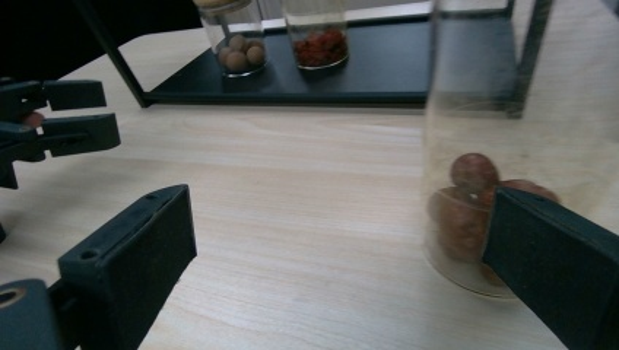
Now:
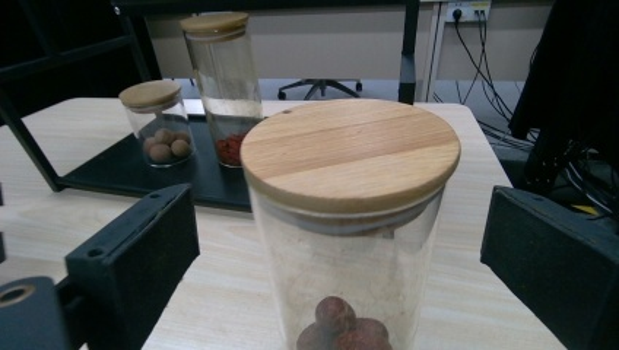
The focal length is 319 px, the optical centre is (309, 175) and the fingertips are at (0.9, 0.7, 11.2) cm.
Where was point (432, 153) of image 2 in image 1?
out of view
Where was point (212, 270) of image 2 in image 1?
[311, 158]
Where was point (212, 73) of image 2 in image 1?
out of view
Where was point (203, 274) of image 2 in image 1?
[303, 162]
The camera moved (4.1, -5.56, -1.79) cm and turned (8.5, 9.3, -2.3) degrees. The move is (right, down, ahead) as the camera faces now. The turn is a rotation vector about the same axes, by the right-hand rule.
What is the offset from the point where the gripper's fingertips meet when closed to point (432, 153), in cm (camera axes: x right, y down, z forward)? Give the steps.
Same point in image 1: out of view, so can't triangulate
Depth ≈ 9.3 cm
Right of the camera = (x − centre x) × depth / focal length = (432 − 309) × 9.3 / 319 = 3.6 cm
Down from the camera = (y − centre y) × depth / focal length = (153 − 175) × 9.3 / 319 = -0.6 cm
From the fingertips = (right, down, depth) − fingertips = (3.6, -0.6, 9.3) − (0.9, 0.7, 11.2) = (2.7, -1.3, -1.9) cm
Between the fingers? no
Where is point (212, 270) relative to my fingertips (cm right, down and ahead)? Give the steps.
Same point in image 1: (311, 158)
Lens distortion: small
With the camera's turn undone = (311, 158) rotated by (-8.5, -9.3, 2.3) degrees = (258, 205)
Parallax in y = 205 − 270 = -65 px
Pixels from centre = 205 − 175 = 30 px
Depth = (focal length × move down − pixels from centre × move ahead) / parallax = (319 × (-5.56) − 30 × (-1.79)) / (-65) = (-1773.64 − (-53.7)) / (-65) = -1719.94 / (-65) = 26.5 cm
Right of the camera = (x − centre x) × depth / focal length = (212 − 309) × 26.5 / 319 = -8.1 cm
Down from the camera = (y − centre y) × depth / focal length = (270 − 175) × 26.5 / 319 = 7.9 cm
From the fingertips = (right, down, depth) − fingertips = (-8.1, 7.9, 26.5) − (0.9, 0.7, 11.2) = (-9.0, 7.2, 15.3) cm
Between the fingers? no
